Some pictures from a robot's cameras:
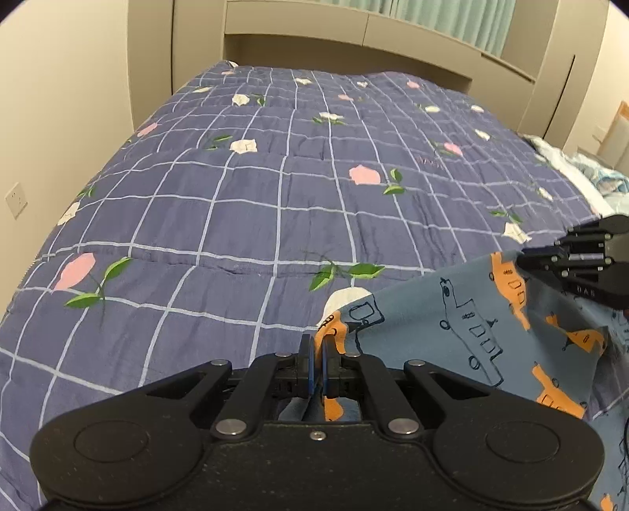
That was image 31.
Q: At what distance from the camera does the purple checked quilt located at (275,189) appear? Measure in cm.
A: 31.1
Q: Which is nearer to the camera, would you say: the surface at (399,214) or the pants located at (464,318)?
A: pants located at (464,318)
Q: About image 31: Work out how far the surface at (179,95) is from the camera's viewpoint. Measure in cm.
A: 55.4
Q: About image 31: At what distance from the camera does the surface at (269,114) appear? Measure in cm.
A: 47.5
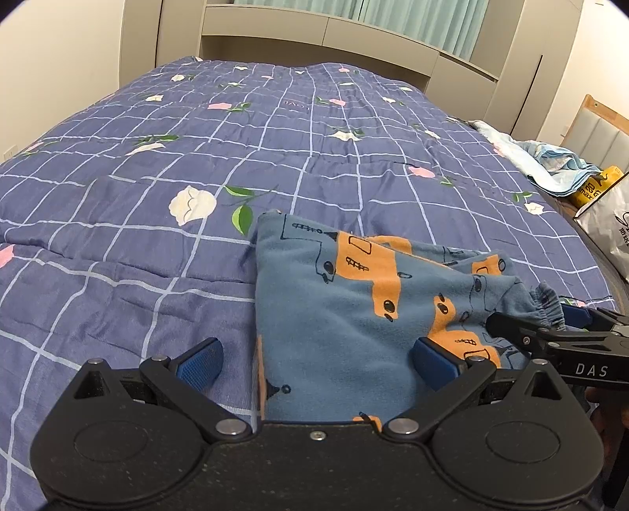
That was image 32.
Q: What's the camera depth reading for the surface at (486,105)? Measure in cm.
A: 146.5
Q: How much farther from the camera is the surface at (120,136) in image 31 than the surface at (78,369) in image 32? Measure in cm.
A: 105.8
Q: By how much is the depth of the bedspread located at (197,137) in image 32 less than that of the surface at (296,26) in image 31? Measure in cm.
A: 71.3
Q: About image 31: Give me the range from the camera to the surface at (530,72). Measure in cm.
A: 117.7
